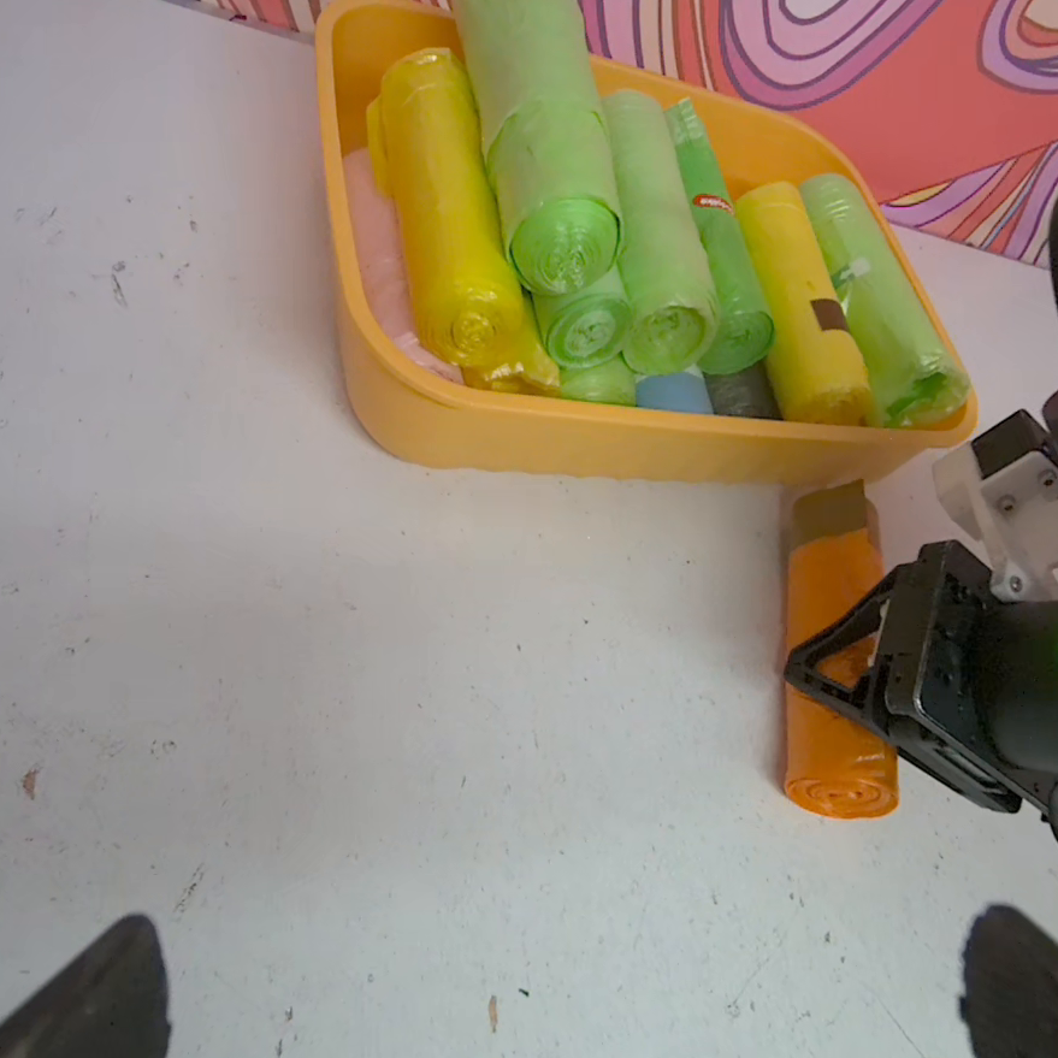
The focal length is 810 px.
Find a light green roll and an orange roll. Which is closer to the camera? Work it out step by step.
Light green roll: at (909, 364), depth ≈ 40.4 cm
Orange roll: at (837, 761), depth ≈ 33.9 cm
Depths: 33.9 < 40.4
Closer: orange roll
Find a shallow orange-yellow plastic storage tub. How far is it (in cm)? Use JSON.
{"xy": [444, 424], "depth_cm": 31.1}
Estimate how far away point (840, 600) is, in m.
0.377
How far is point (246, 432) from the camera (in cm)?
33.9
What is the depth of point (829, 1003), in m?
0.318
